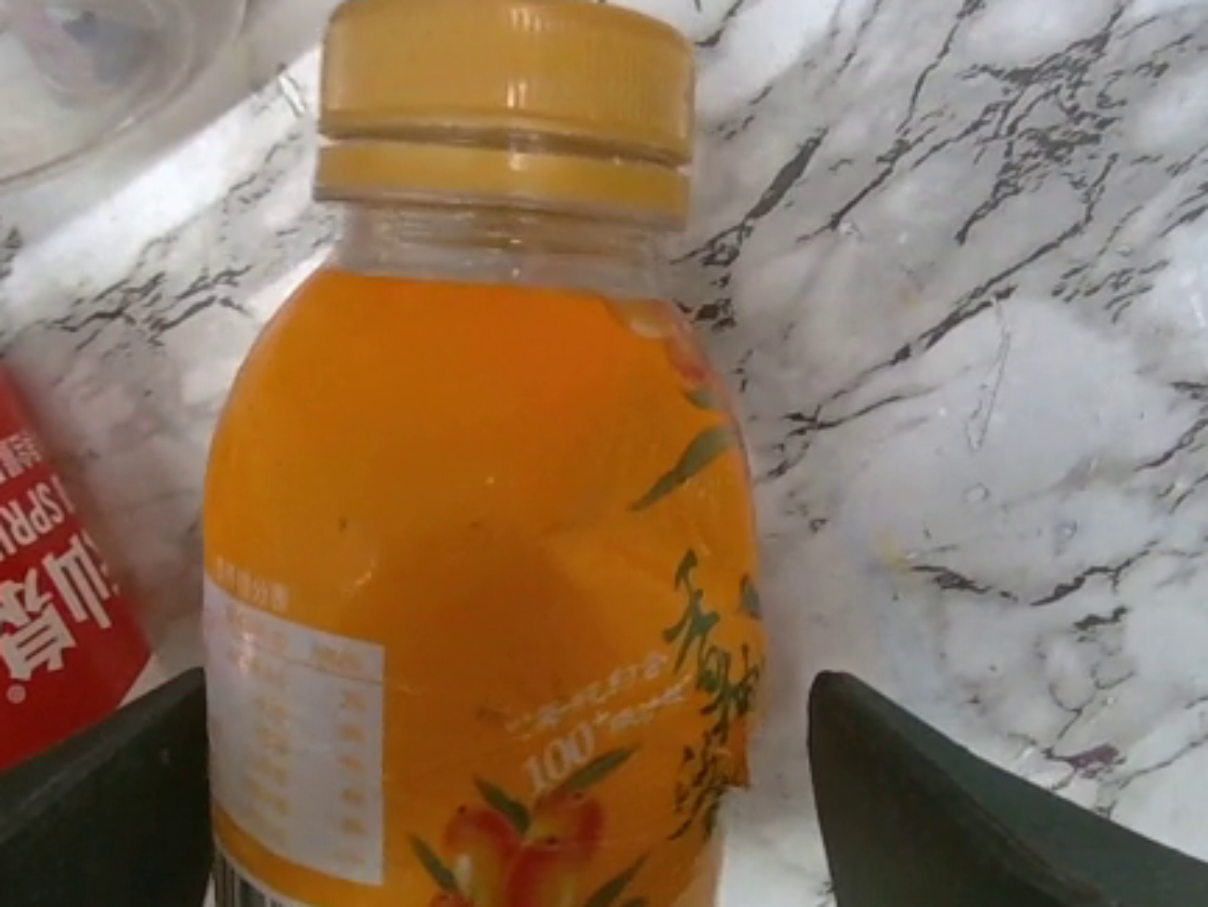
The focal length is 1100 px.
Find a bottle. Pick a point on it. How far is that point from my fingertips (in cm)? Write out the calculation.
Where the fingertips would meet: pixel (520, 696), depth ~ 14.9 cm
Bottle: pixel (484, 634), depth ~ 10.0 cm
Ahead = object depth - fingertip depth = 10.0 - 14.9 = -4.9 cm
Right of the fingertips ~ -0.1 cm
Down from the fingertips ~ -1.2 cm
Distance = sqrt(ahead**2 + right**2 + down**2) = sqrt((-4.9)**2 + (-0.1)**2 + (-1.2)**2) = 5.0 cm
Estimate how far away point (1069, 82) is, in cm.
12.6
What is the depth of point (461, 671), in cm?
10.0
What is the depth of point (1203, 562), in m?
0.145
